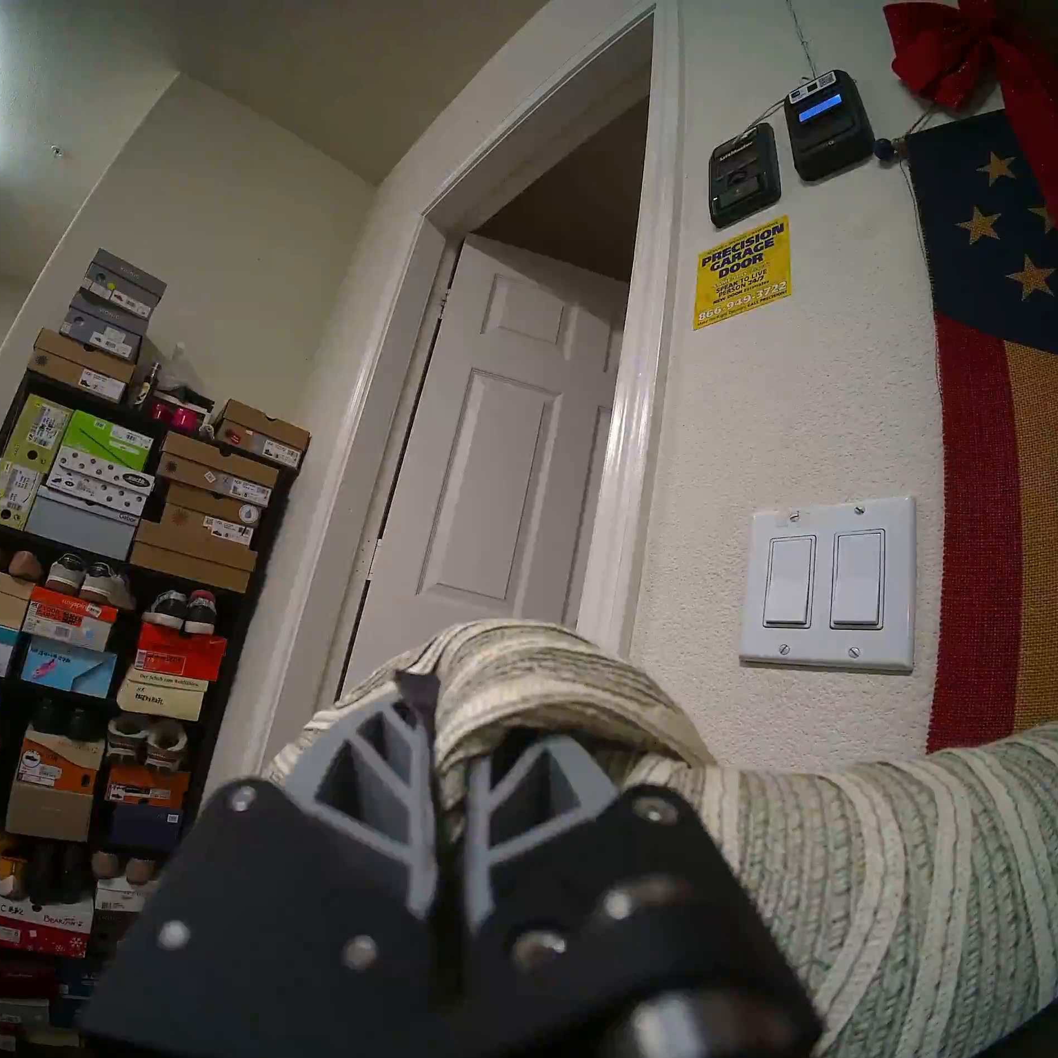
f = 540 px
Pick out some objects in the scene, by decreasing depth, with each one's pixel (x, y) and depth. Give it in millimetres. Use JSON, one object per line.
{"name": "shoe box", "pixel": [243, 427], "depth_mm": 1465}
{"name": "shoe", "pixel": [200, 614], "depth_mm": 1307}
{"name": "white door", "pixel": [492, 505], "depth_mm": 1299}
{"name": "shoe box", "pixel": [160, 650], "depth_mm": 1279}
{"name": "shoe", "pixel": [169, 610], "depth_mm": 1277}
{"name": "shoe box", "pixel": [109, 278], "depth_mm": 1271}
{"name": "shoe box", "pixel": [55, 355], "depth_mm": 1207}
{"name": "shoe box", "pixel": [82, 671], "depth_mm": 1196}
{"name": "shoe", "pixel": [66, 575], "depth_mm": 1182}
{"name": "shoe box", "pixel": [50, 614], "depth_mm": 1154}
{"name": "shoe", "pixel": [24, 565], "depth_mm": 1142}
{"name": "shoe", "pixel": [46, 718], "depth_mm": 1140}
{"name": "shoe box", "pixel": [53, 787], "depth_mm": 1122}
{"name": "yellow sticker", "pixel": [751, 270], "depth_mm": 477}
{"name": "white double light switch", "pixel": [833, 586], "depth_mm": 337}

